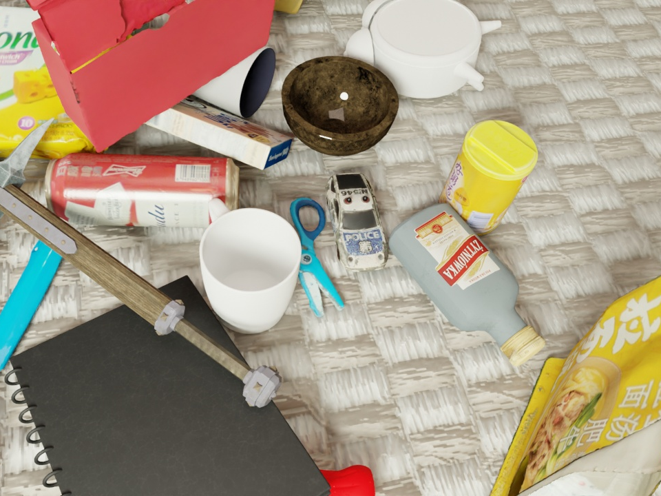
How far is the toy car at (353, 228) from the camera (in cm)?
61.0
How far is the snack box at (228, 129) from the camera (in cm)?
63.8
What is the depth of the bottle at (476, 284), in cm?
57.7
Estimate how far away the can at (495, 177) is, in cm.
60.7
